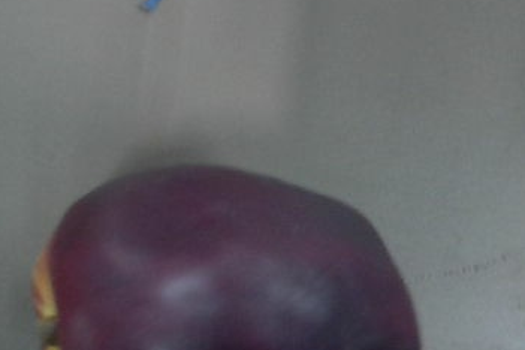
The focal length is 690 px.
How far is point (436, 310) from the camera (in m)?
0.212
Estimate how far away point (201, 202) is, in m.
0.152
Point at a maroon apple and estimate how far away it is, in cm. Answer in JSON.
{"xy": [226, 308], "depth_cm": 13.9}
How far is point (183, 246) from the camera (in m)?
0.143
